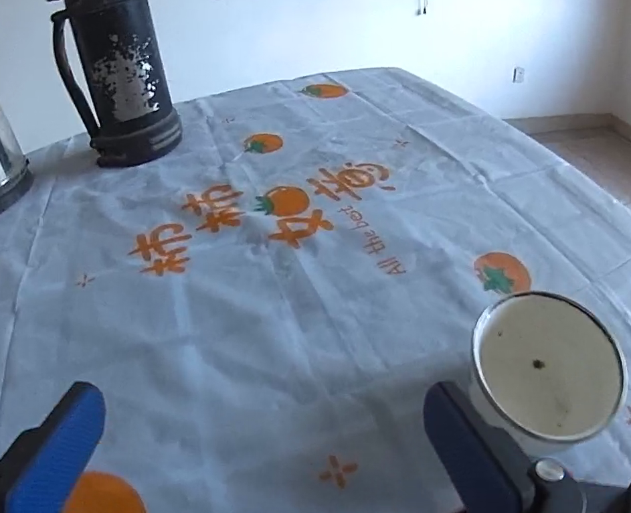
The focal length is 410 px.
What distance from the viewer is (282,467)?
21.1cm

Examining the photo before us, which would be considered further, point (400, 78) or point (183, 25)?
point (183, 25)

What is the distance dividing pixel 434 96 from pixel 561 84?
2.449 metres

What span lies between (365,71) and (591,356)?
71.5 centimetres

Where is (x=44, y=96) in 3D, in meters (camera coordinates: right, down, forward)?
(-1.170, -0.730, 1.420)

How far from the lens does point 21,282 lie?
1.103 ft

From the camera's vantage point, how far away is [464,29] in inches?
74.54

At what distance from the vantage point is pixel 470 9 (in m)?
1.825

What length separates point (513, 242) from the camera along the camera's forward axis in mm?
355

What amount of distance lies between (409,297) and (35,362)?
0.302 meters

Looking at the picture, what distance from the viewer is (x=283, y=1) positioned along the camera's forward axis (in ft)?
5.136

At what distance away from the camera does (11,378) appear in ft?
0.820

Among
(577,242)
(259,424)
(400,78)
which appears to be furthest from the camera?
(400,78)

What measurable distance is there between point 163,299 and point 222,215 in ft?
0.384

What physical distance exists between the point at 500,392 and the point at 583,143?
9.777 feet

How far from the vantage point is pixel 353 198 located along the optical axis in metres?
0.414

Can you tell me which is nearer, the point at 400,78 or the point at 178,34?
the point at 400,78

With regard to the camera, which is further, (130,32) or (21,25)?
(21,25)

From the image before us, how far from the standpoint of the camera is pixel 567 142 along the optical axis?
2407mm

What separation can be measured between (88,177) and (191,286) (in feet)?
0.991

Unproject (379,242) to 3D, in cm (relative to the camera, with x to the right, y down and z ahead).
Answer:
(5.6, -1.2, 35.7)

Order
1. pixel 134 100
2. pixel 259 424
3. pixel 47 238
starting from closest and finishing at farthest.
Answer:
pixel 259 424 → pixel 47 238 → pixel 134 100

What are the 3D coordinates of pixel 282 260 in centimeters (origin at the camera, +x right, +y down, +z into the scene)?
(-2.8, 0.3, 34.6)
